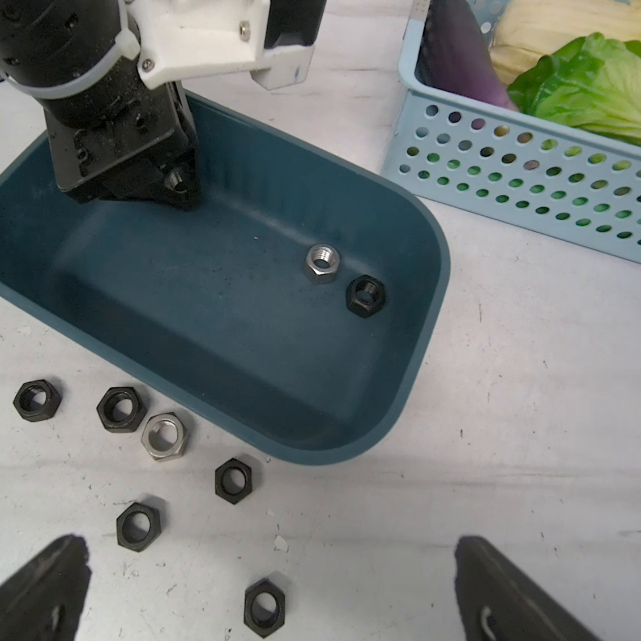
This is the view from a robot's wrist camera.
In a coordinate system for this image where y increases upward, would the shiny silver nut at x=321, y=260 get a lower y value than the black nut at x=118, y=394?
1: no
2: yes
1

If the shiny silver nut at x=321, y=260 tows the black nut at x=118, y=394 behind it, which way is the pair heading in the image, right or left?
1: left
2: right
2

To bring the black nut at x=118, y=394 into the middle of the view after focusing on the shiny silver nut at x=321, y=260, should I tell the operator to pan right or left?
1: right
2: left
2

Relative to the dark teal storage box at x=186, y=293, is the camera's pointing error a rightward one?
1: no
2: yes
2

